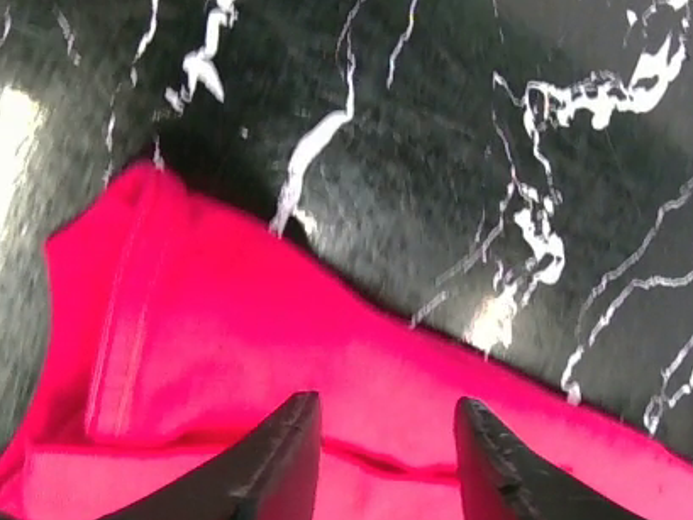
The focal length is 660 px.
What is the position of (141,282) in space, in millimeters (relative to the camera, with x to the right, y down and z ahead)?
(-52, 6, 174)

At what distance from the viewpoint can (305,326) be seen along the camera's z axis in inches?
7.61

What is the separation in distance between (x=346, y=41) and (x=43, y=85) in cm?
8.2

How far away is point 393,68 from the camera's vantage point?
204 mm

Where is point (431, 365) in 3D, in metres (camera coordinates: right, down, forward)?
(0.028, 0.035, 0.214)

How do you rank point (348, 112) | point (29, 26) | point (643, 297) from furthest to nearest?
point (643, 297) > point (348, 112) > point (29, 26)

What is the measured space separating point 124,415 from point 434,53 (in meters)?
0.14

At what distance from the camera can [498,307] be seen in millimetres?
238

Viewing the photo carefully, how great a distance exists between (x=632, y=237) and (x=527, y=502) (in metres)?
0.19

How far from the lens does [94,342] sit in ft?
0.63

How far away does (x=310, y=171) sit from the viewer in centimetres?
20.5

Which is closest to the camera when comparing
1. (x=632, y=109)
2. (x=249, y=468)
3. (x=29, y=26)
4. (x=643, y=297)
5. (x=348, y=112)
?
(x=249, y=468)

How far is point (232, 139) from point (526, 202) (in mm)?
101

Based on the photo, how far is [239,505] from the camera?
8.1 centimetres

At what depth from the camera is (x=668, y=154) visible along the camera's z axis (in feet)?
0.79

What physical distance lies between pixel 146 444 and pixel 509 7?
169 mm

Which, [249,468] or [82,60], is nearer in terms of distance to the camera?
[249,468]

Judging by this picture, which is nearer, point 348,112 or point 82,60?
point 82,60

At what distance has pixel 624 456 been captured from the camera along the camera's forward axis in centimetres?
25.8

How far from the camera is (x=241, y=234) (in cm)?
18.9

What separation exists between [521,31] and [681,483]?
20.5 cm

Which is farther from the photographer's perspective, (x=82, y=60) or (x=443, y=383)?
(x=443, y=383)

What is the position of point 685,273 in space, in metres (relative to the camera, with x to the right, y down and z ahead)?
(0.137, 0.005, 0.258)
